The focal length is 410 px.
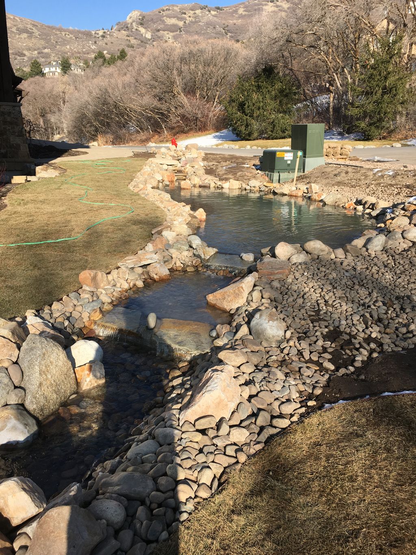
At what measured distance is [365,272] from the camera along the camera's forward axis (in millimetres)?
6133

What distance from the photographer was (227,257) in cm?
771

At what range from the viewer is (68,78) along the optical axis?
166ft

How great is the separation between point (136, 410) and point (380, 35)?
2680cm

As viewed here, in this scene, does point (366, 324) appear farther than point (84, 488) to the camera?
Yes

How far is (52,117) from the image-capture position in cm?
4828

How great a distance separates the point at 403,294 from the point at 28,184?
35.5 feet

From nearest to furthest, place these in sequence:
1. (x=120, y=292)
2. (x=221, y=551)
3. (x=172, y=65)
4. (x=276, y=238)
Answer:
(x=221, y=551), (x=120, y=292), (x=276, y=238), (x=172, y=65)

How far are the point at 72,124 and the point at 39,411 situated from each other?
4487 cm

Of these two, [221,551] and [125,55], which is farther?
[125,55]

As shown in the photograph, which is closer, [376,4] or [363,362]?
[363,362]

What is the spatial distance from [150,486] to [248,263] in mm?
5078

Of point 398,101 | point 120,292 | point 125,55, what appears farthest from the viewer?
point 125,55

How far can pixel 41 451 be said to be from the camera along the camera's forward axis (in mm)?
3592

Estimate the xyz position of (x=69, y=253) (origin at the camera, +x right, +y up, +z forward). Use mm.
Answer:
(-2379, 412, 7094)

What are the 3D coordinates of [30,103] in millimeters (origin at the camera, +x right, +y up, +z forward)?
(-20849, 20396, 48500)

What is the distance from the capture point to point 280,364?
13.8 feet

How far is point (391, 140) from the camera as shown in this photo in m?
21.5

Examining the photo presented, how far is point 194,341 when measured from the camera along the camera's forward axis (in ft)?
16.6

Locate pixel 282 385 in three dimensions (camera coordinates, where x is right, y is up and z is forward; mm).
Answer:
(688, -988, 3785)

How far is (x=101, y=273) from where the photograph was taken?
6.41m

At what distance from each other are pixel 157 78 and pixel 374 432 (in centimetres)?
3653

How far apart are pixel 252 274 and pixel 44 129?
51.4m
